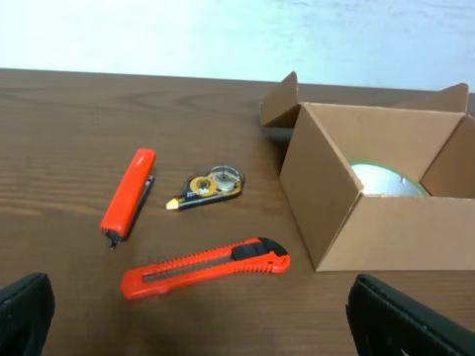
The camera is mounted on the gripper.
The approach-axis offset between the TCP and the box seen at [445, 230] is 140 millimeters.
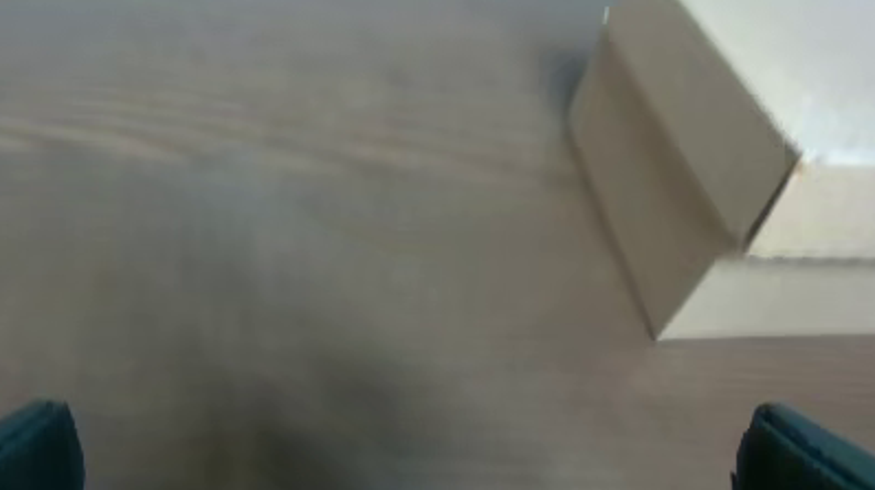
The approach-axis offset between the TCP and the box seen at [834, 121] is 140 millimeters.
